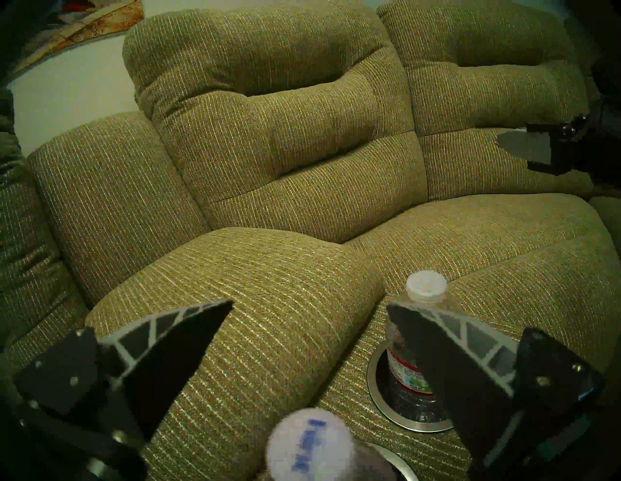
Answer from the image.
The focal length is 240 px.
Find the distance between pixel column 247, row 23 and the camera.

0.446 m

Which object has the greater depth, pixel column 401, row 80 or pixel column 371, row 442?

pixel column 401, row 80

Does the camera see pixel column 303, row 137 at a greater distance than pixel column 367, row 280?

yes

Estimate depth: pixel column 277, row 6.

0.483 m

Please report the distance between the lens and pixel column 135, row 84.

0.448 m

